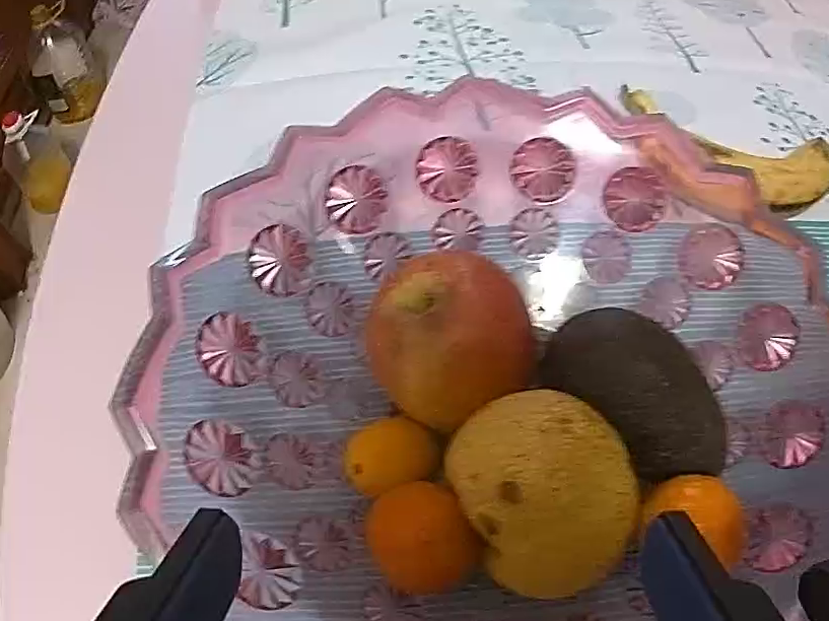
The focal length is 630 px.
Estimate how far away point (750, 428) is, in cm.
23.0
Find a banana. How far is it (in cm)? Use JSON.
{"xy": [795, 180], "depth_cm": 29.7}
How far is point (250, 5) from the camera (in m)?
0.404
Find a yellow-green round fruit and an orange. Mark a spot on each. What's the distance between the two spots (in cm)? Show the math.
Yellow-green round fruit: at (541, 473), depth ≈ 17.7 cm
Orange: at (423, 541), depth ≈ 19.5 cm
Offset in the image plane ≈ 4.3 cm
Depth offset = 19.5 - 17.7 = 1.8 cm
Distance = √(offset in the image plane² + depth offset²) = √(4.3² + 1.8²) = 4.7 cm
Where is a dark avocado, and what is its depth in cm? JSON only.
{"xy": [615, 358], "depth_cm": 21.7}
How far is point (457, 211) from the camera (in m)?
0.276
